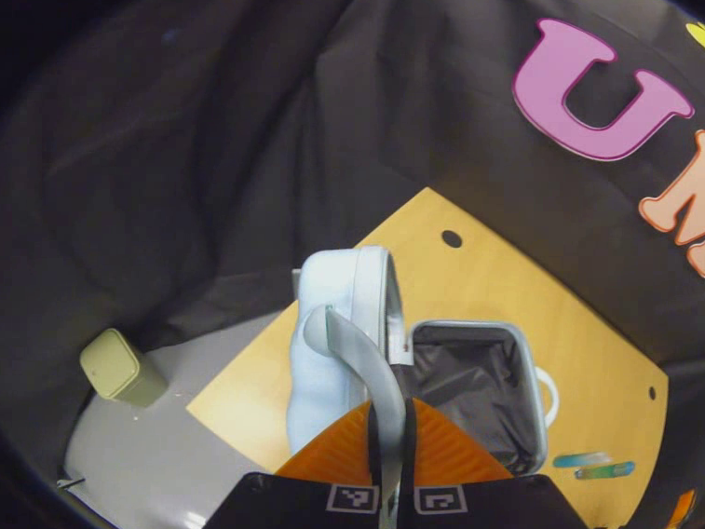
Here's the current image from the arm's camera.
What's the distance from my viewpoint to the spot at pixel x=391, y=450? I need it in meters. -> 0.102
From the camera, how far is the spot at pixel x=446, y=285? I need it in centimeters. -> 54.0
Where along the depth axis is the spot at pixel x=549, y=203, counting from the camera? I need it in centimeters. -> 51.9
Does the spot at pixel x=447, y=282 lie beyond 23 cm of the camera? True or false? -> true
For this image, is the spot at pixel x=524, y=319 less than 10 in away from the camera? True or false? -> false
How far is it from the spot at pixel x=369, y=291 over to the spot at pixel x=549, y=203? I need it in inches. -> 21.5
